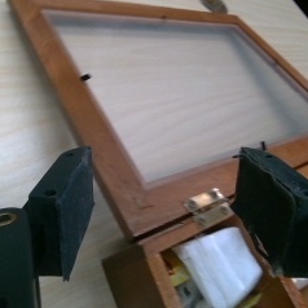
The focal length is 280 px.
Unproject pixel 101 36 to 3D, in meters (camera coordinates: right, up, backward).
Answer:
(-0.045, 0.099, -0.236)

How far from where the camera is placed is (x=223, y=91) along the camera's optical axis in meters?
0.282

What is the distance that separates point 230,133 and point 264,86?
0.355 feet

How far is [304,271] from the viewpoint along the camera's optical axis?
0.076 metres

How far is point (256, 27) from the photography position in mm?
392

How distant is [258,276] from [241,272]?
11 millimetres

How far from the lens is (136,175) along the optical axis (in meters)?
0.135

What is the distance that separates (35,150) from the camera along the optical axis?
0.162 meters

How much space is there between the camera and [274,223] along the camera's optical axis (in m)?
0.079

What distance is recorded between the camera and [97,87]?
207 millimetres

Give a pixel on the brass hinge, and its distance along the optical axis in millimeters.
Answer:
(207,207), 138 millimeters

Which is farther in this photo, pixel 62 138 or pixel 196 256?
pixel 62 138

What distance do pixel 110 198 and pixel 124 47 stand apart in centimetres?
16.4

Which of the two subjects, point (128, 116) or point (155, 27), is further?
point (155, 27)

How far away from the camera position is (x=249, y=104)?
29.1 cm

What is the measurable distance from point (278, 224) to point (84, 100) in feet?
0.380

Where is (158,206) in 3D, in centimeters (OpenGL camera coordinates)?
(0.2, -2.4, -12.8)
